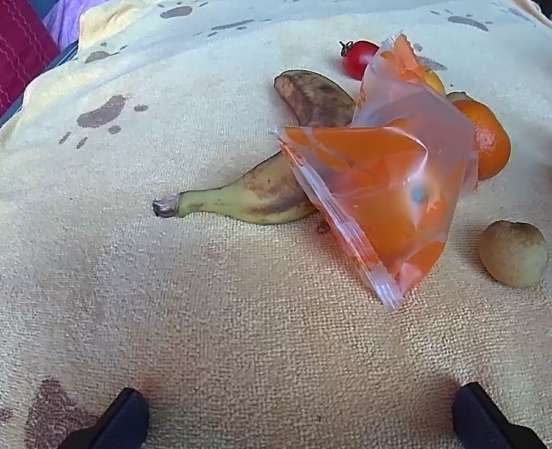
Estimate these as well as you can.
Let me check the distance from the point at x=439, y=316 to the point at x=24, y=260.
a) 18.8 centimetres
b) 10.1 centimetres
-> a
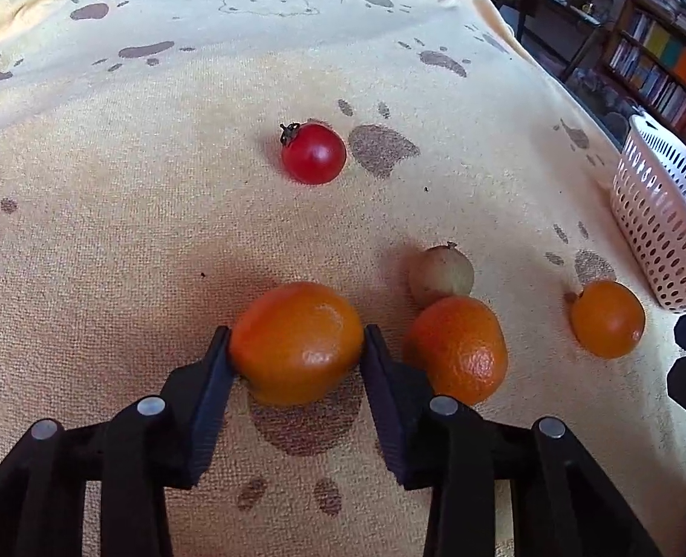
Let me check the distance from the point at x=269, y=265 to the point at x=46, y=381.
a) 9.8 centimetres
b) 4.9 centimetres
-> a
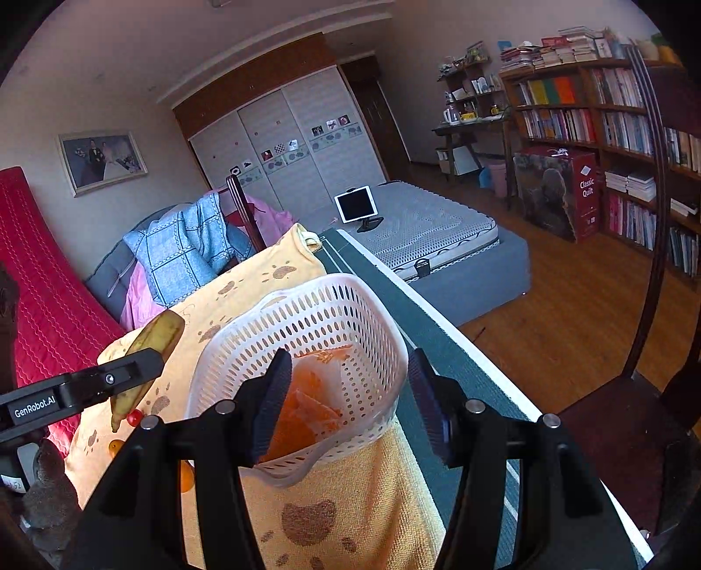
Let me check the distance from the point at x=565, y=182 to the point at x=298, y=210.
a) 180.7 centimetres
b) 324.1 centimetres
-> b
